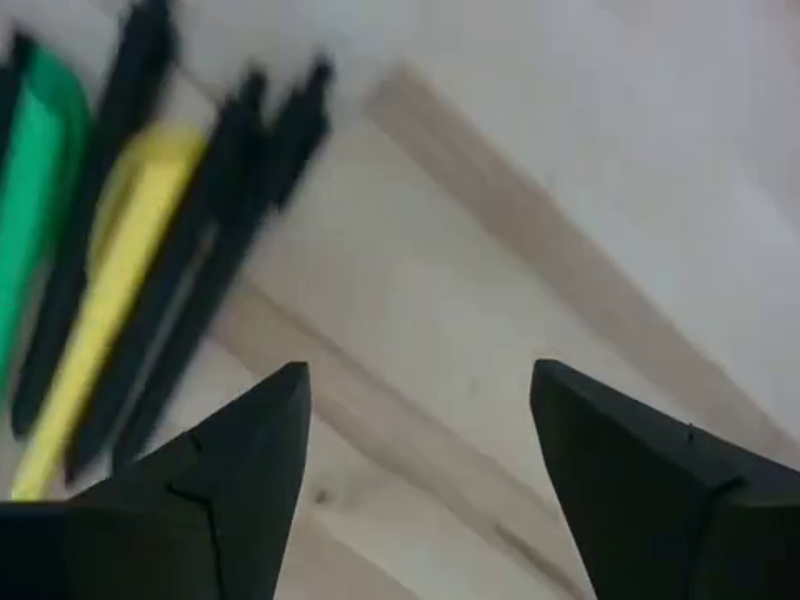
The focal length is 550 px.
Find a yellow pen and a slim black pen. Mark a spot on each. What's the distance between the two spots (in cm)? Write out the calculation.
Yellow pen: pixel (154, 167), depth ≈ 14.5 cm
Slim black pen: pixel (302, 125), depth ≈ 14.8 cm
Gap across the image ≈ 4.1 cm
Depth gap = 14.8 - 14.5 = 0.3 cm
Total distance = √(gap across the image² + depth gap²) = √(4.1² + 0.3²) = 4.1 cm
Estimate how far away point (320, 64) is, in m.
0.15
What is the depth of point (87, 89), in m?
0.15
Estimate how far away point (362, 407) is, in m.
0.18
